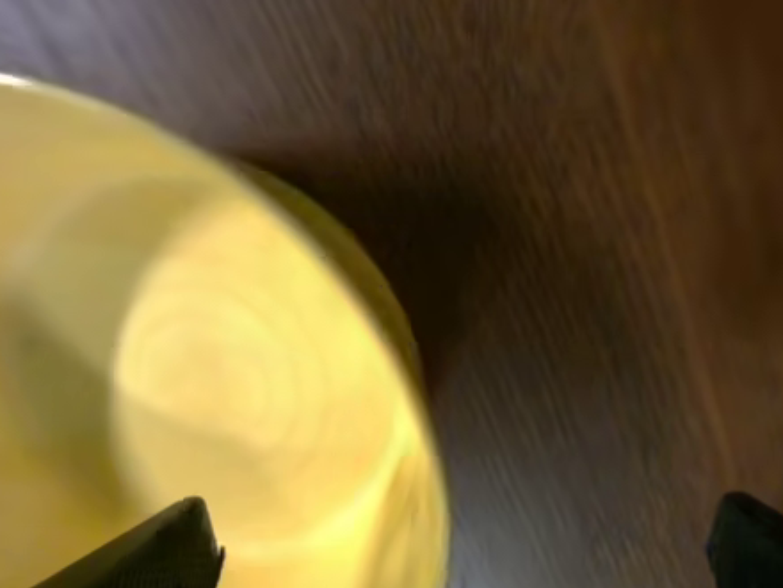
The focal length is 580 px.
sideways offset of the yellow bowl at (168, 359) from fingertips = Left 67 millimetres
the yellow bowl at (168, 359) vertical misalignment, end effector frame = Up 8 millimetres
end effector to the yellow bowl at (168, 359) axial = 41 millimetres
